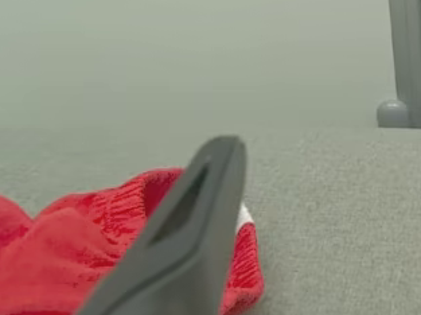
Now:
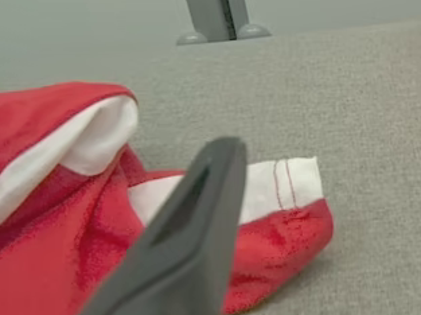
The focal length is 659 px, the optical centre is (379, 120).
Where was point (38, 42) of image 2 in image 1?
[253, 91]
